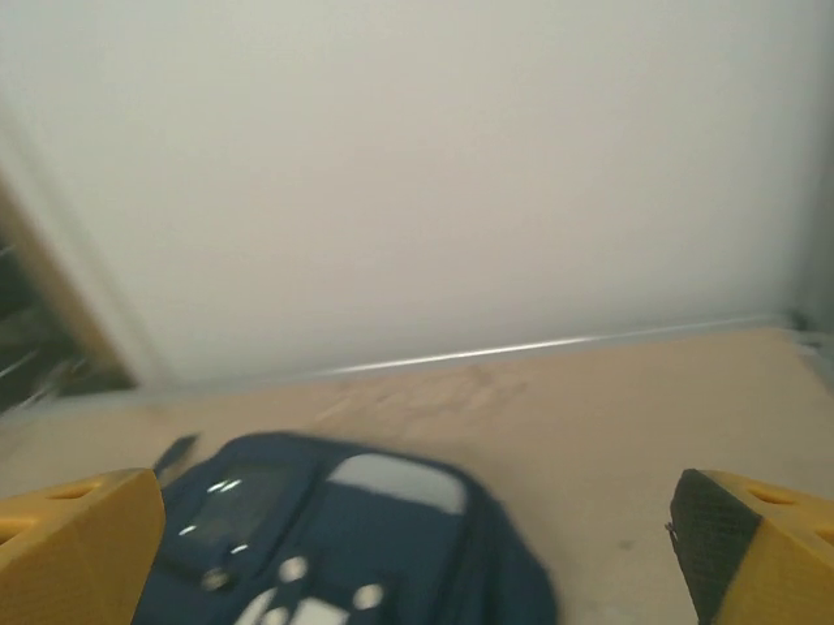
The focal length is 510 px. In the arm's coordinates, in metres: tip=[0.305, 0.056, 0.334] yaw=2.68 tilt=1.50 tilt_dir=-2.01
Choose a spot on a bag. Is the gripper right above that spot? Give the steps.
Bag: pixel (339, 547)
Spot straight below the gripper: below the picture
Offset right in the picture: about -0.116 m
Offset up in the picture: about 0.162 m
Picture right, in the arm's axes = (cos(yaw), sin(yaw)) = (cos(2.68), sin(2.68)) = (-0.895, 0.445)
Picture up, in the arm's axes = (-sin(yaw), cos(yaw)) = (-0.445, -0.895)
Move = offset right * picture right + offset up * picture up = -0.116 * (-0.895, 0.445) + 0.162 * (-0.445, -0.895) = (0.032, -0.197) m
New position = tip + move = (0.305, 0.056) + (0.032, -0.197) = (0.337, -0.141) m
Distance to move = sqrt(0.032^2 + (-0.197)^2) = 0.200 m
Lined up (within 0.02 m)? 0.200 >= 0.02, so no
